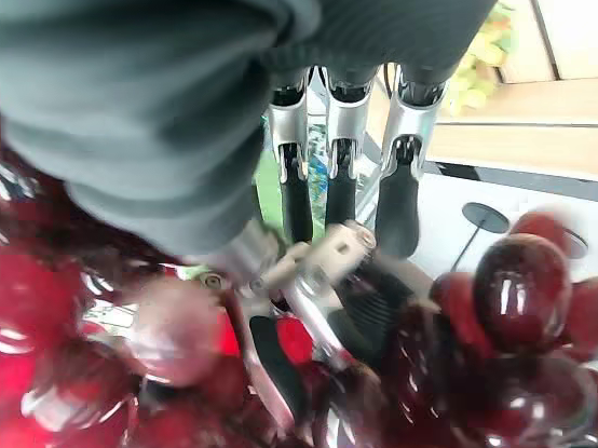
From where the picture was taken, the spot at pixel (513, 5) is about 43.1 centimetres away.
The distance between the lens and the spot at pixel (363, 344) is 10.9 centimetres.
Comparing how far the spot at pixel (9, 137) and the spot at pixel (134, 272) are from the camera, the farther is the spot at pixel (134, 272).
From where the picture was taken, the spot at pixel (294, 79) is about 13.6 centimetres away.
